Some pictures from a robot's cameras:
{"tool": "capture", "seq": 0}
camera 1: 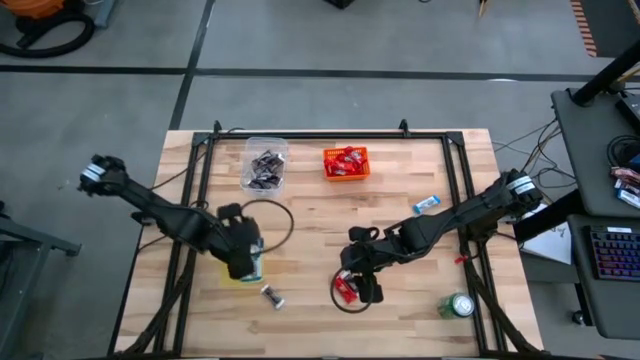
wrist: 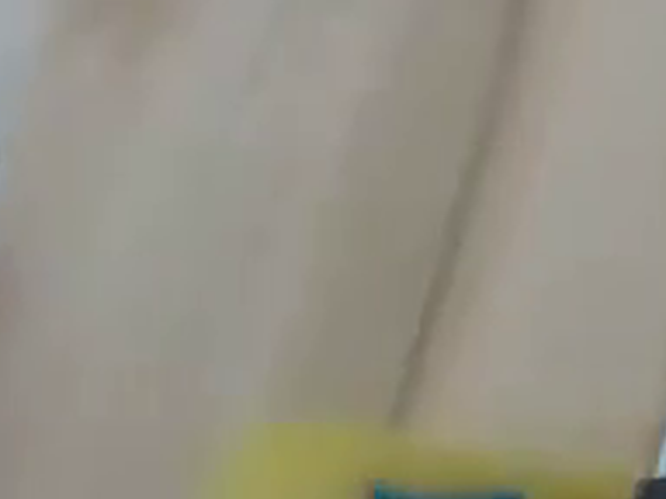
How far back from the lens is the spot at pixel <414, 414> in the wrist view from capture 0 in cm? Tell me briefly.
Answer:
25.4 cm from the camera.
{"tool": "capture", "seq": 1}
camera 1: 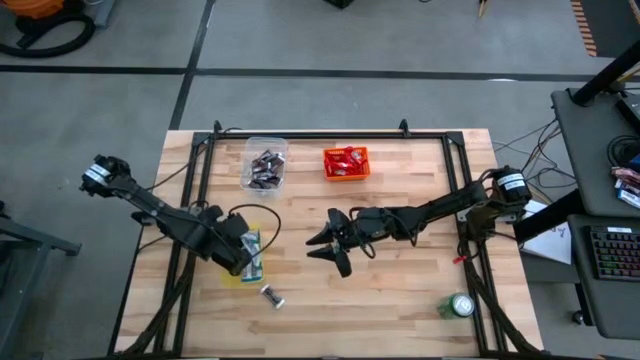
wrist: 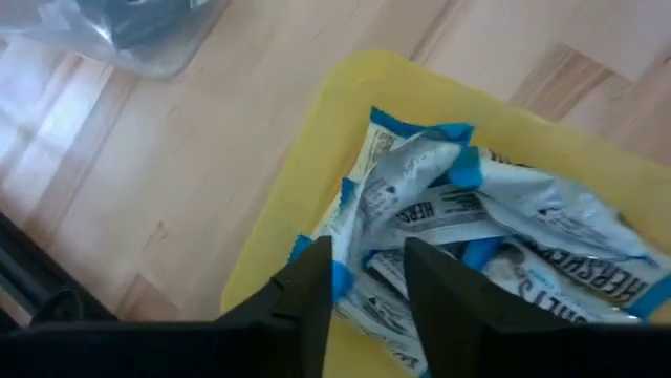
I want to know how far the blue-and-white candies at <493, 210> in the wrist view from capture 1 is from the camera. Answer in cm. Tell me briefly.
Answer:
Maybe 13.8 cm.
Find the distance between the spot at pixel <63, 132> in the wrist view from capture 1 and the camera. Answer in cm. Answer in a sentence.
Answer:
It's 23.3 cm away.
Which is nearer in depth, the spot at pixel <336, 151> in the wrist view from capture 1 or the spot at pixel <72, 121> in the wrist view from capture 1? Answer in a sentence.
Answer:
The spot at pixel <336, 151> in the wrist view from capture 1 is closer.
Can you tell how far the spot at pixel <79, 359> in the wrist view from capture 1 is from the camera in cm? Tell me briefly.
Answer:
Approximately 3.6 cm.
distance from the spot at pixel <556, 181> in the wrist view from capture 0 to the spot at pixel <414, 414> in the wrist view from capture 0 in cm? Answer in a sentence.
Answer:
That's roughly 6.1 cm.
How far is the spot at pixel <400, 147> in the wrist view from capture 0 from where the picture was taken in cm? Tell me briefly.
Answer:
Roughly 26.8 cm from the viewpoint.
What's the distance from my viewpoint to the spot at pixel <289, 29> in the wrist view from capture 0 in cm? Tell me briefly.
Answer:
28.3 cm.
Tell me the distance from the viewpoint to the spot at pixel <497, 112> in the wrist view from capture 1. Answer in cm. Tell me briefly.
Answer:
Roughly 17.8 cm.
